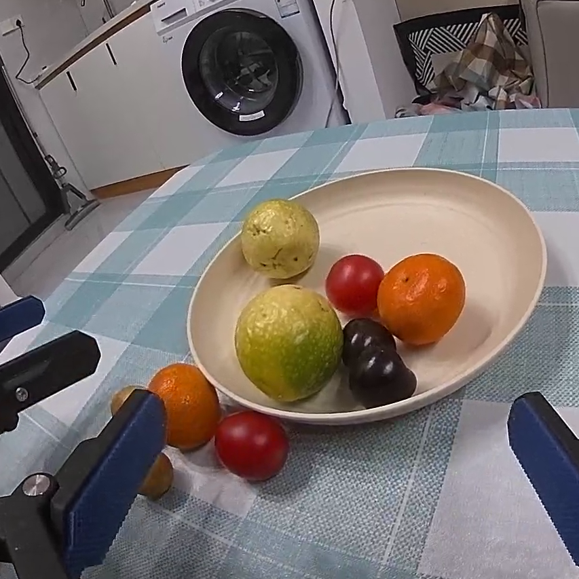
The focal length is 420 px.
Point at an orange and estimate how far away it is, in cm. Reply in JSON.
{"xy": [421, 292], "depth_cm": 17.1}
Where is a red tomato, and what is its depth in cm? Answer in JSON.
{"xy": [252, 442], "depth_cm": 15.1}
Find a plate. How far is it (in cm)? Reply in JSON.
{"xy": [391, 215], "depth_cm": 27.9}
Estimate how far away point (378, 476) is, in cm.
15.1
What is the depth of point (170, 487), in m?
0.169
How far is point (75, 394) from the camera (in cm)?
24.3
